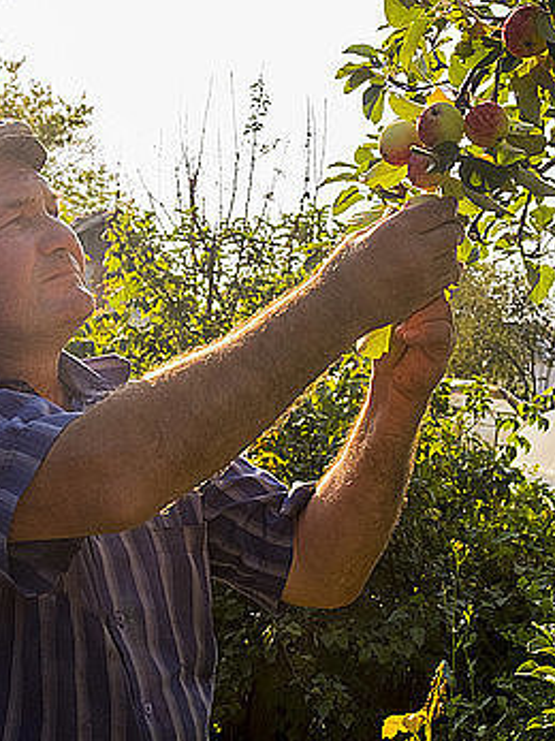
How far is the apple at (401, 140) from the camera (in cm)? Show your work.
Endpoints: (398, 120), (398, 166)
Actual size ≈ 4.9 cm
Size in the image = 166 − 120 = 46 px
Focal length ≈ 1200 px
Distance from the camera = focal length × actual size ÷ size in the image = 1200 × 4.9 ÷ 46 = 127.8 cm
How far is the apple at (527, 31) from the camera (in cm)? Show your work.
Endpoints: (524, 5), (524, 58)
Actual size ≈ 5.3 cm
Size in the image = 58 − 5 = 53 px
Distance from the camera = focal length × actual size ÷ size in the image = 1200 × 5.3 ÷ 53 = 120.0 cm
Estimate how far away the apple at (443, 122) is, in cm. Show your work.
Endpoints: (440, 101), (440, 146)
Actual size ≈ 4.6 cm
Size in the image = 146 − 101 = 45 px
Distance from the camera = focal length × actual size ÷ size in the image = 1200 × 4.6 ÷ 45 = 122.7 cm
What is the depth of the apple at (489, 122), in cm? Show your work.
Endpoints: (487, 100), (487, 149)
Actual size ≈ 5.0 cm
Size in the image = 149 − 100 = 49 px
Distance from the camera = focal length × actual size ÷ size in the image = 1200 × 5.0 ÷ 49 = 122.4 cm
